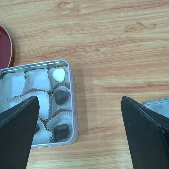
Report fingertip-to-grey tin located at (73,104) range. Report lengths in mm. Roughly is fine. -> 206 mm
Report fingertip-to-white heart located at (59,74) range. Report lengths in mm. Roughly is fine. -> 260 mm
